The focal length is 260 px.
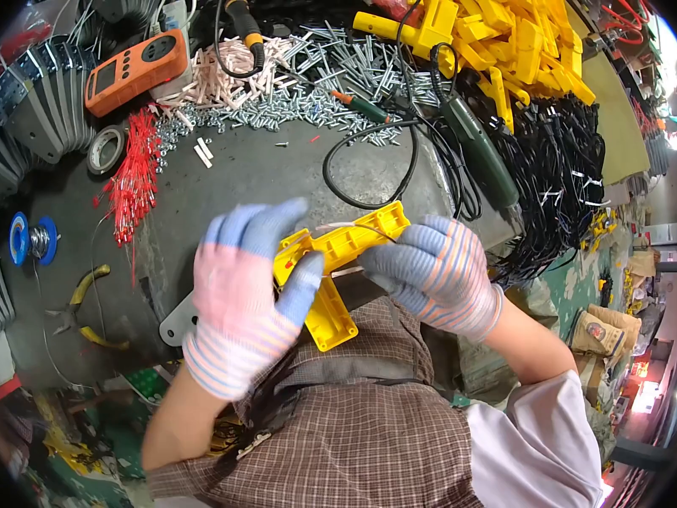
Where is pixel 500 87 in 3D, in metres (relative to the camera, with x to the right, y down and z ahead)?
(0.241, -0.247, 0.270)

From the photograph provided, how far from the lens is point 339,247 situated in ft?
0.847

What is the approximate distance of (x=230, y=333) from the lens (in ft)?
0.479

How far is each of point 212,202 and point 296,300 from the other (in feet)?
0.488

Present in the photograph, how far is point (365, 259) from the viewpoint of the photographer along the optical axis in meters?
0.201

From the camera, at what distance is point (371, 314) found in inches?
16.76

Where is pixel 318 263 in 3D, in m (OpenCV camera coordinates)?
(-0.014, 0.007, 0.184)

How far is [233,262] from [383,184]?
205 millimetres

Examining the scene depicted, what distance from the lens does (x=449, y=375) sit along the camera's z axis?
0.668 meters

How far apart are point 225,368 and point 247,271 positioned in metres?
0.068

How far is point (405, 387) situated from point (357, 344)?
0.302 ft

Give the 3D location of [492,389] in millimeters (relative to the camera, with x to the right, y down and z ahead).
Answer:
(399, 353, 518)

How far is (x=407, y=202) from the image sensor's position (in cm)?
30.5

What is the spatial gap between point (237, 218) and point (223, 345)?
0.272 ft

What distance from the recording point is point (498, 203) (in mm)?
351

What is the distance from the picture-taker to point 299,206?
6.71 inches

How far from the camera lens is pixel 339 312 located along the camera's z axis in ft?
0.857

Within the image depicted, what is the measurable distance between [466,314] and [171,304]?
0.899ft
